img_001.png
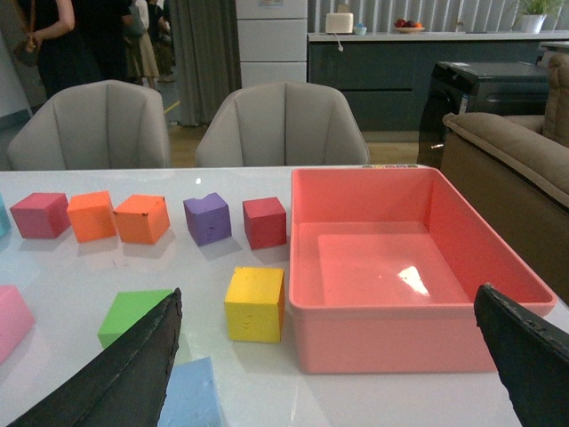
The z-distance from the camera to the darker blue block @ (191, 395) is 29 cm.
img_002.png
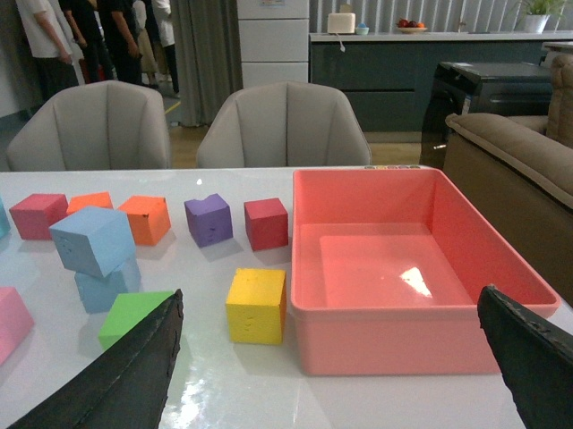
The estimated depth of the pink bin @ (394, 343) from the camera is 34 cm.
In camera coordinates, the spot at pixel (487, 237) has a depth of 43 cm.
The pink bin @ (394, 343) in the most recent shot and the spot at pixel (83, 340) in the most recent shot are 36 cm apart.
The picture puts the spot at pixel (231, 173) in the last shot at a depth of 86 cm.
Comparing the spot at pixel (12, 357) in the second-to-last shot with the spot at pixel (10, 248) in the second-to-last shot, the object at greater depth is the spot at pixel (10, 248) in the second-to-last shot.
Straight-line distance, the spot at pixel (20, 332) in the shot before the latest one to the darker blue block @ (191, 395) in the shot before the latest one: 27 cm.
